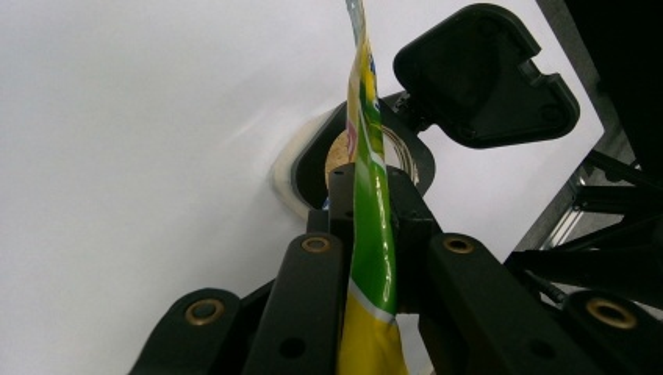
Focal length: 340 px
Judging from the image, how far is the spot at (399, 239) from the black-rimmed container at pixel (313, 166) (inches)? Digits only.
4.1

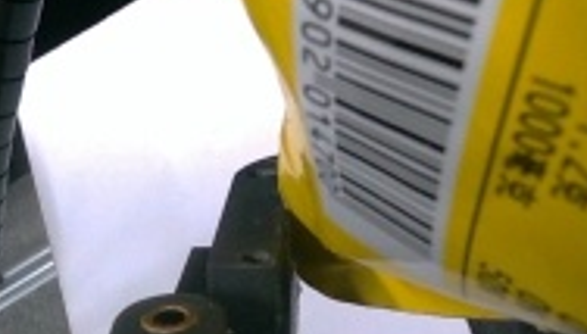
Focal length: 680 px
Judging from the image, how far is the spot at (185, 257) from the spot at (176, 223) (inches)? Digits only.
0.8

